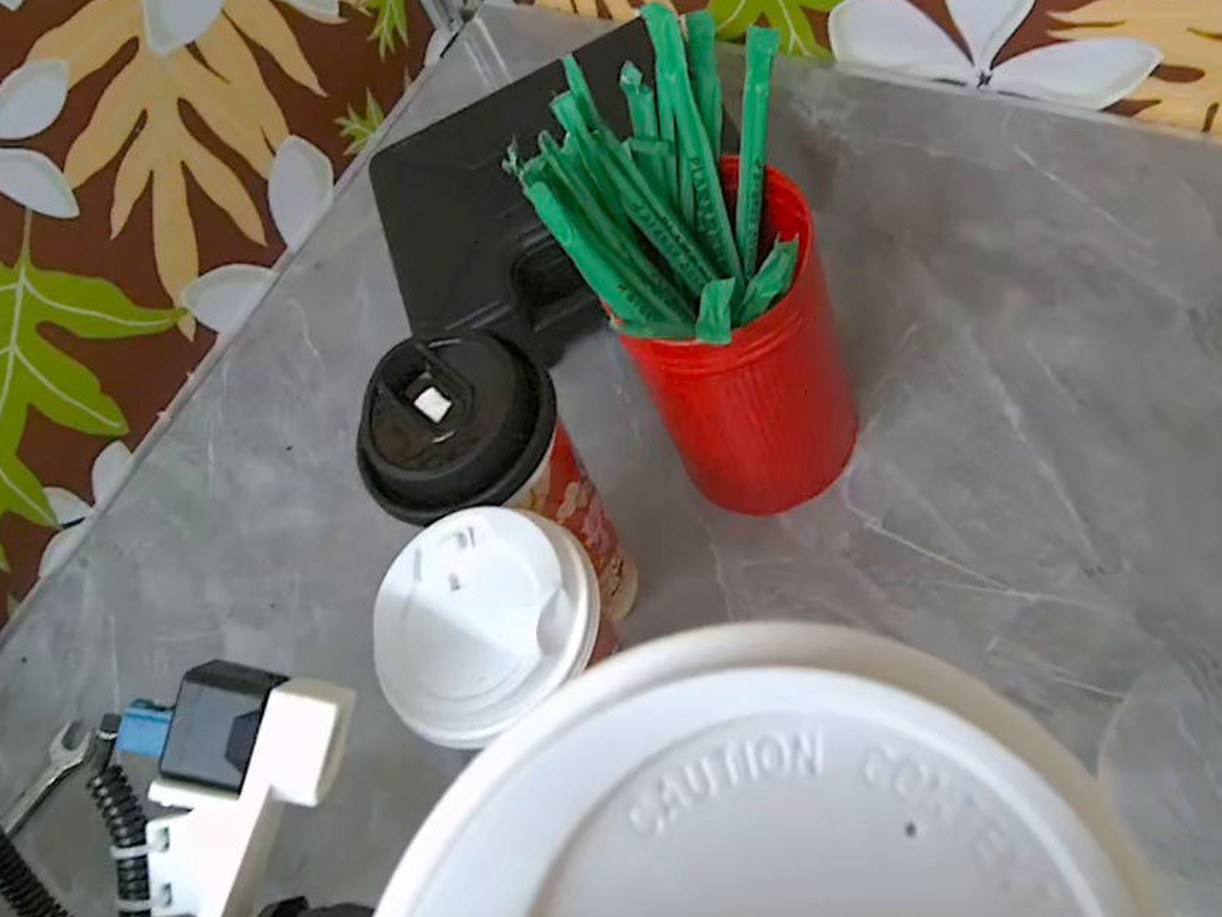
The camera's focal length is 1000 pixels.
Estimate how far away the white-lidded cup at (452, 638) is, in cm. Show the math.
Actual size ≈ 8.7 cm
Opposite edges: (383, 690), (579, 545)
Size in the image = √((579 - 383)² + (690 - 545)²) = 244 px
Depth = focal length · actual size / size in the image = 1000 · 8.7 / 244 = 35.7 cm
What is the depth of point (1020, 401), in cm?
56.2
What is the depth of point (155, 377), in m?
0.764
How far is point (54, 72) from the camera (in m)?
0.635
